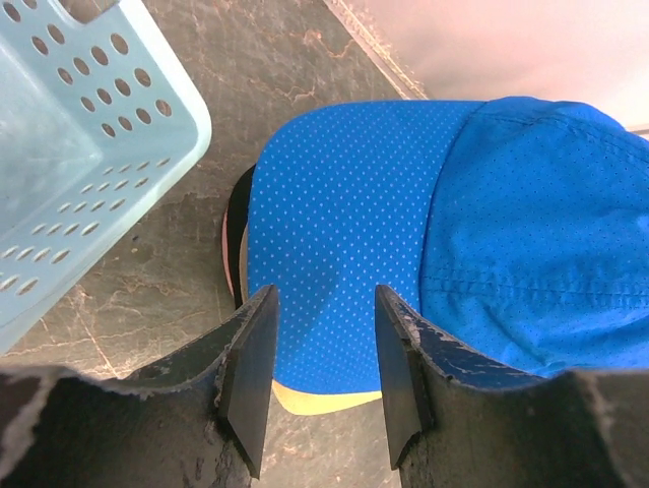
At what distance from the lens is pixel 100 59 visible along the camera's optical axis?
175 millimetres

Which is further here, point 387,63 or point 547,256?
point 387,63

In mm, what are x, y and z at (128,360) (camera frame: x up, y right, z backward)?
(-70, -118, -238)

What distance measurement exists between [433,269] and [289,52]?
283 mm

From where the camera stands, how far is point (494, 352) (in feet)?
0.58

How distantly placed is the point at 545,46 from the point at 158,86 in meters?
0.48

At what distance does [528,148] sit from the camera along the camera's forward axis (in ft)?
0.58

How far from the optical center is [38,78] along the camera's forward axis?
0.20 meters

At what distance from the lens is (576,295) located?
0.549ft

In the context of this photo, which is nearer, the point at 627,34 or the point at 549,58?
the point at 627,34

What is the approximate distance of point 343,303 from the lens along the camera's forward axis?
0.584 ft

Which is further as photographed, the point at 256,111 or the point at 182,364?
the point at 256,111

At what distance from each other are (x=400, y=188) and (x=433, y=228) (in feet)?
0.08

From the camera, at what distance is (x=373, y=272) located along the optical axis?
0.581 ft

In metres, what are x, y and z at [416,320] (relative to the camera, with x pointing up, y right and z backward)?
(-0.020, 0.025, -0.105)

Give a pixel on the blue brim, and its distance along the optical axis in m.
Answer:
(335, 225), 0.174 m

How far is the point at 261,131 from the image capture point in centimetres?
33.6

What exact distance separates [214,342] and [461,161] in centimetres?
14.1
